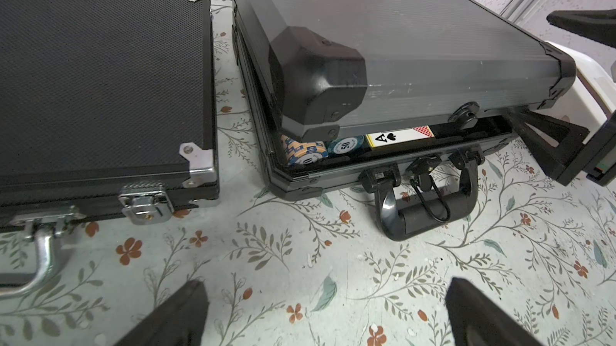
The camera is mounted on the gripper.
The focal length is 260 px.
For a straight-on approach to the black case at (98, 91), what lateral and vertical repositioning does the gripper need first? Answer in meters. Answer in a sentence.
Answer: To point right at the black case at (98, 91), I need to shift 0.161 m to the left and 0.039 m up.
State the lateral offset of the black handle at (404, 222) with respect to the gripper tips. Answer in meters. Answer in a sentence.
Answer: Lining my fingers up with the black handle at (404, 222) takes a sideways move of 0.064 m to the right.
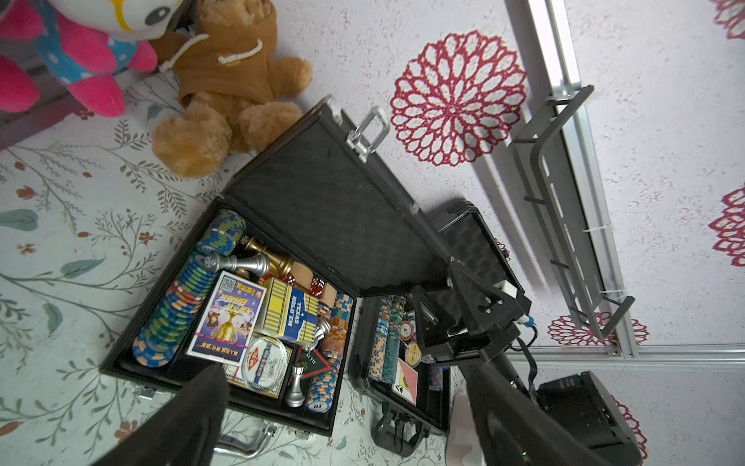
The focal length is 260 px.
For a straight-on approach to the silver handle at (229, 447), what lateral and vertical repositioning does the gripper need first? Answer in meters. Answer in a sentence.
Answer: To point right at the silver handle at (229, 447), I need to shift 0.146 m to the left and 0.261 m down.
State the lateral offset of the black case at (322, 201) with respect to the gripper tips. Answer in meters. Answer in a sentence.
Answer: Lining my fingers up with the black case at (322, 201) takes a sideways move of 0.039 m to the left.
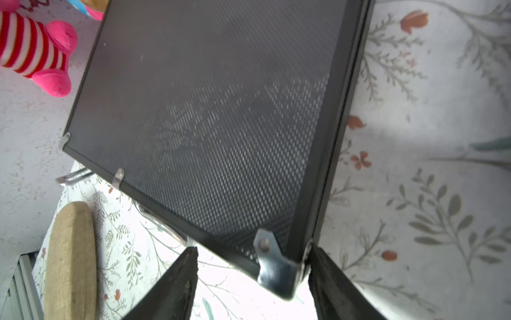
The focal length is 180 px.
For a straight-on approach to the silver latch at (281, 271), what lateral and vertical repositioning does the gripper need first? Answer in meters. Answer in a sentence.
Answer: To point right at the silver latch at (281, 271), I need to shift 0.013 m to the right and 0.001 m down.
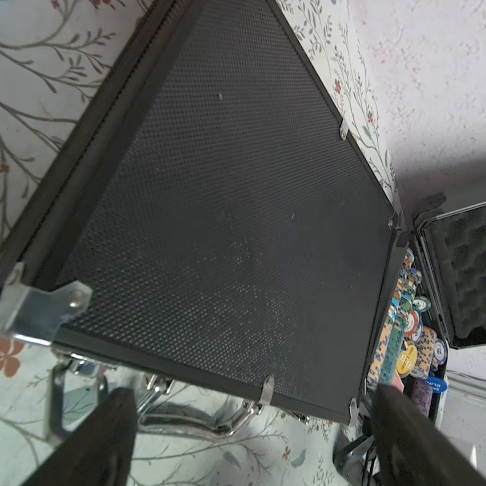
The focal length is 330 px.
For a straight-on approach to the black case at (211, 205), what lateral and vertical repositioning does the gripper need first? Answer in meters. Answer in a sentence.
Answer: To point right at the black case at (211, 205), I need to shift 0.028 m to the left and 0.011 m up.
